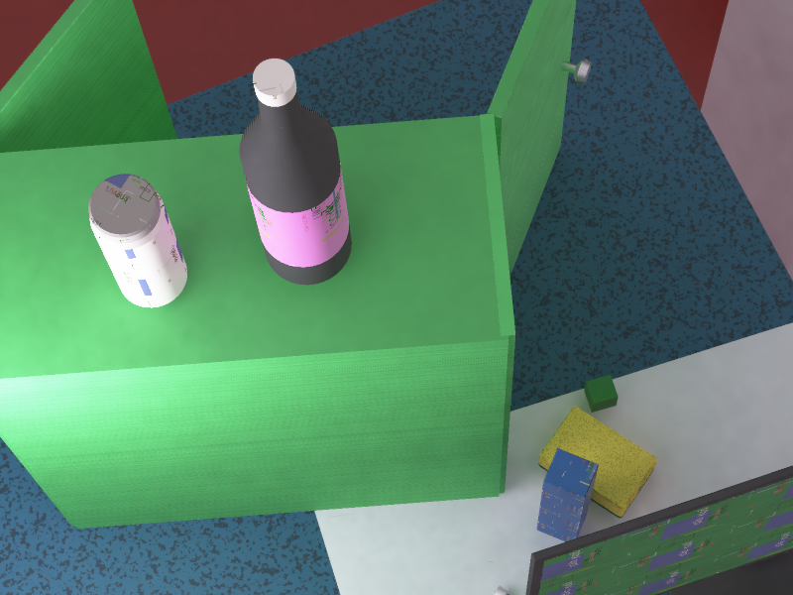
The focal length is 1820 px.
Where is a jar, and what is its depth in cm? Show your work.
Position in the image: (138, 240)
Opposite edges: (105, 255), (171, 224)
Size in the image = √((171 - 105)² + (255 - 224)²) = 73 px
Actual size ≈ 5.8 cm
Distance from the camera = focal length · actual size / size in the image = 1820 · 5.8 / 73 = 144.6 cm
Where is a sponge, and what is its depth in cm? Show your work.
Position in the image: (608, 451)
Opposite edges: (554, 433), (640, 489)
Size in the image = √((640 - 554)² + (489 - 433)²) = 103 px
Actual size ≈ 11.0 cm
Distance from the camera = focal length · actual size / size in the image = 1820 · 11.0 / 103 = 194.4 cm
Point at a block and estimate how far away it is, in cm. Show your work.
Position in the image: (601, 393)
Opposite edges: (596, 379), (606, 408)
Size in the image = √((606 - 596)² + (408 - 379)²) = 31 px
Actual size ≈ 3.5 cm
Distance from the camera = focal length · actual size / size in the image = 1820 · 3.5 / 31 = 205.5 cm
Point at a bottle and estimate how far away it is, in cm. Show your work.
Position in the image: (294, 180)
Opposite edges: (247, 183), (339, 159)
Size in the image = √((339 - 247)² + (183 - 159)²) = 95 px
Actual size ≈ 7.3 cm
Distance from the camera = focal length · actual size / size in the image = 1820 · 7.3 / 95 = 139.9 cm
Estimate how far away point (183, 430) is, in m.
1.705
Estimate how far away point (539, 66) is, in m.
1.744
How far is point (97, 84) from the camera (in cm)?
177.6
